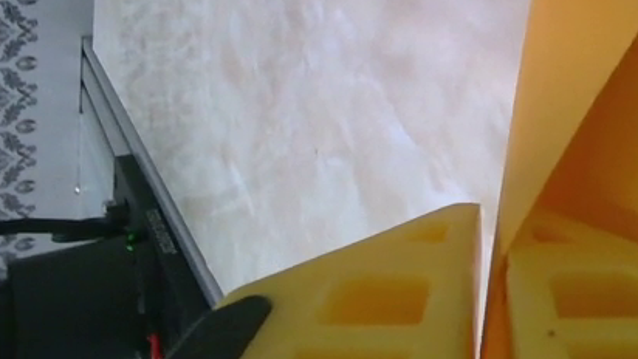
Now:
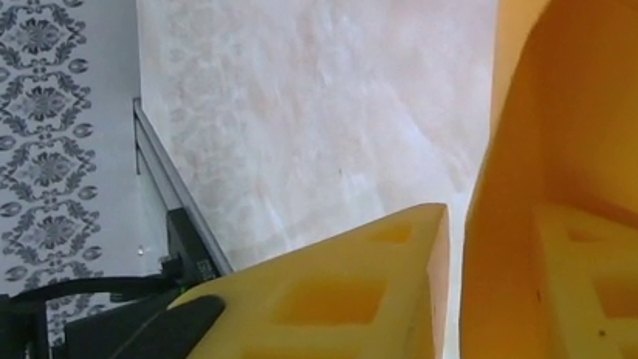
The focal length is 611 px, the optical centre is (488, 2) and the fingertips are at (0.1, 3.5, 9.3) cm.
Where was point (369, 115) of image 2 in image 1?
[353, 105]
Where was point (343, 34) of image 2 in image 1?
[334, 26]
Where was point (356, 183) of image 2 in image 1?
[332, 166]
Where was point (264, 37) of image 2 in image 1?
[245, 10]
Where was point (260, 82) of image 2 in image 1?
[237, 52]
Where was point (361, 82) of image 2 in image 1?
[348, 74]
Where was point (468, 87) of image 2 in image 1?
[458, 101]
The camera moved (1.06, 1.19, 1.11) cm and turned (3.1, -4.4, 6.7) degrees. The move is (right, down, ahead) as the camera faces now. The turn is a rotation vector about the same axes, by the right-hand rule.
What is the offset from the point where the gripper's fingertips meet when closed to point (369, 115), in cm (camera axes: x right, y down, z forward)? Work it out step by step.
Match in image 1: (353, 105)
Lens distortion: small
Corrected for the turn = (353, 105) rotated by (-3.1, 4.4, -6.7) degrees = (415, 150)
Shift in x = 415 - 369 = 46 px
Pixels from centre = 415 - 488 = -73 px
Depth = (focal length * move right - pixels from centre * move ahead) / shift = (611 * 1.06 - (-73) * 1.11) / 46 = (647.66 - (-81.03)) / 46 = 728.69 / 46 = 15.8 cm
Right of the camera = (x - centre x) * depth / focal length = (369 - 488) * 15.8 / 611 = -3.1 cm
Down from the camera = (y - centre y) * depth / focal length = (115 - 2) * 15.8 / 611 = 2.9 cm
From the fingertips = (right, down, depth) - fingertips = (-3.1, 2.9, 15.8) - (0.1, 3.5, 9.3) = (-3.2, -0.6, 6.5) cm
Is that point where the fingertips would close? no
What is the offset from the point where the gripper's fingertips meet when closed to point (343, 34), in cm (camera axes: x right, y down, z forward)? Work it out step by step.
Match in image 1: (334, 26)
Lens distortion: small
Corrected for the turn = (334, 26) rotated by (-3.1, 4.4, -6.7) degrees = (388, 73)
Shift in x = 388 - 343 = 45 px
Pixels from centre = 388 - 488 = -100 px
Depth = (focal length * move right - pixels from centre * move ahead) / shift = (611 * 1.06 - (-100) * 1.11) / 45 = (647.66 - (-111)) / 45 = 758.66 / 45 = 16.9 cm
Right of the camera = (x - centre x) * depth / focal length = (343 - 488) * 16.9 / 611 = -4.0 cm
Down from the camera = (y - centre y) * depth / focal length = (34 - 2) * 16.9 / 611 = 0.9 cm
From the fingertips = (right, down, depth) - fingertips = (-4.0, 0.9, 16.9) - (0.1, 3.5, 9.3) = (-4.1, -2.6, 7.6) cm
Is that point where the fingertips would close? no
